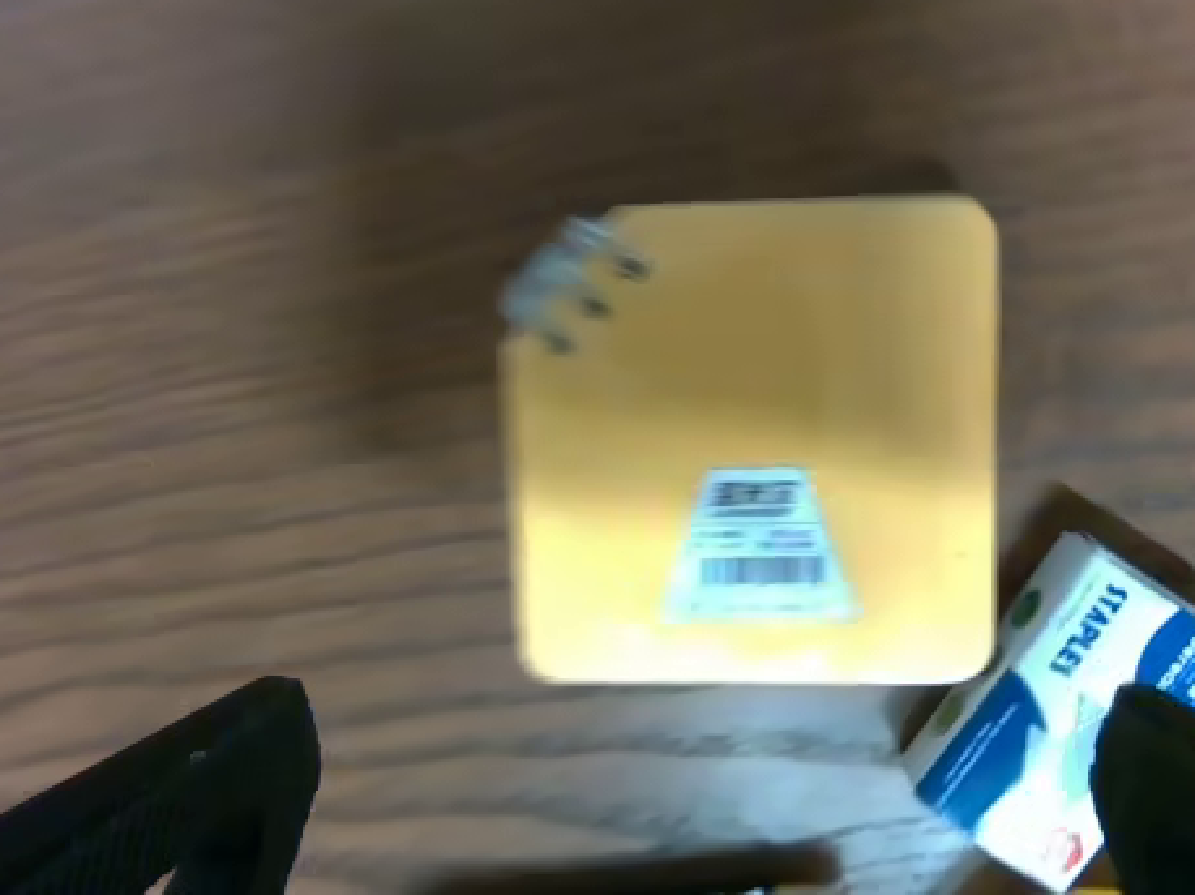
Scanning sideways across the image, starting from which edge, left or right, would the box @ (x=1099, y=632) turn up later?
Left
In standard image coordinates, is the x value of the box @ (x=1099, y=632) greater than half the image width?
Yes
